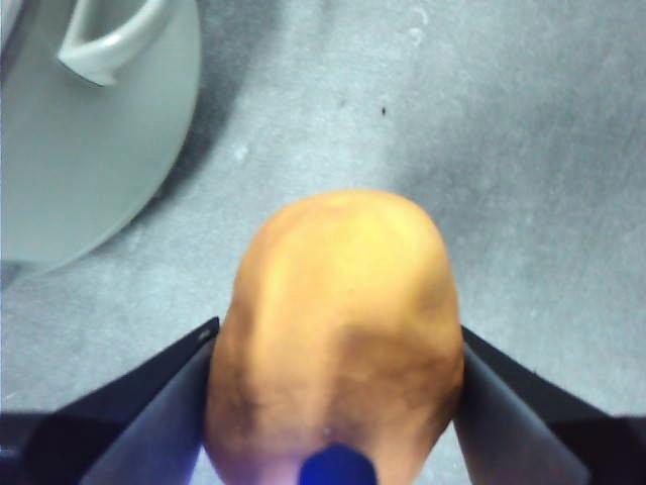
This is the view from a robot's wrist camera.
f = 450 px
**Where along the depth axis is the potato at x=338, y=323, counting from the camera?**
8.4 cm

